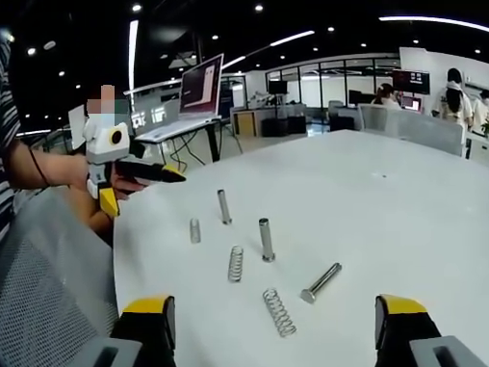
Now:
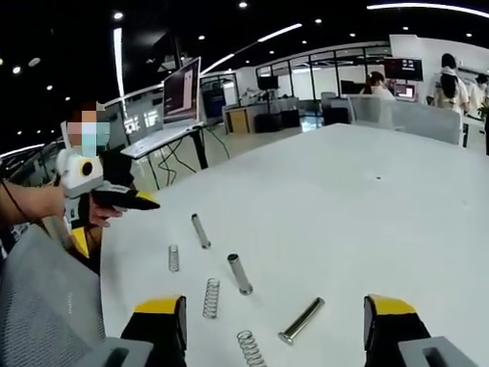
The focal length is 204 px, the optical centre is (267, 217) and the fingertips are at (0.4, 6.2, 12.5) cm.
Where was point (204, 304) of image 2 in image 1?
[229, 269]
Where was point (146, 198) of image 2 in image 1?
[173, 171]
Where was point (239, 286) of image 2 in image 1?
[262, 253]
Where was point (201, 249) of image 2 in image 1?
[222, 225]
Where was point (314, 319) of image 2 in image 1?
[333, 281]
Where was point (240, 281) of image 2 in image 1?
[265, 247]
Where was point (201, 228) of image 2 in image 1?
[225, 204]
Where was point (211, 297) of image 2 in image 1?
[235, 263]
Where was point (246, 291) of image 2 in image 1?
[269, 258]
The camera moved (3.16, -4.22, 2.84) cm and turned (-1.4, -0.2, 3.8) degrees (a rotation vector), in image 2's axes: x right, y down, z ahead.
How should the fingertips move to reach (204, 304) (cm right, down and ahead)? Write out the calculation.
Match in image 1: (229, 269)
Lens distortion: too large to triangulate
Depth by eye ≈ 22.2 cm
Right of the camera ≈ -7.6 cm
Down from the camera ≈ 10.5 cm
Offset = (right, down, depth) - fingertips = (-7.6, 10.5, 22.2) - (0.4, 6.2, 12.5) = (-8.0, 4.3, 9.7) cm
Between the fingers? no
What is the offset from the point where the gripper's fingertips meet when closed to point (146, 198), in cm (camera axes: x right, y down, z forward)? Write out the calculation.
Match in image 1: (173, 171)
Lens distortion: too large to triangulate
Depth by eye ≈ 27.8 cm
Right of the camera ≈ -18.9 cm
Down from the camera ≈ -2.9 cm
Offset = (right, down, depth) - fingertips = (-18.9, -2.9, 27.8) - (0.4, 6.2, 12.5) = (-19.3, -9.1, 15.3) cm
Between the fingers? no
